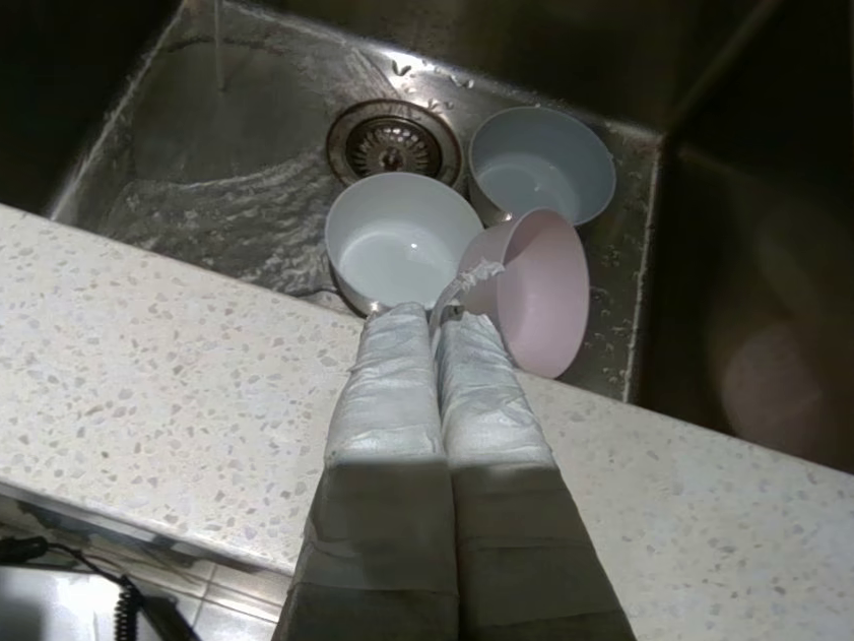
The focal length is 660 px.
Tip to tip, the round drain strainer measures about 12 cm.
